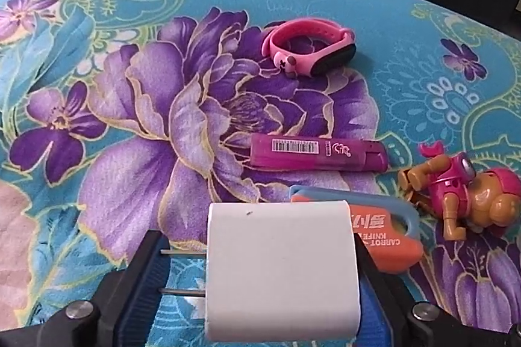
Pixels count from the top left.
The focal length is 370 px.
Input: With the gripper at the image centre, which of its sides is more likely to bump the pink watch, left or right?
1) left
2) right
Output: 2) right
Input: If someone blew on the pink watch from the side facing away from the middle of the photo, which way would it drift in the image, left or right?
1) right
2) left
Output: 2) left
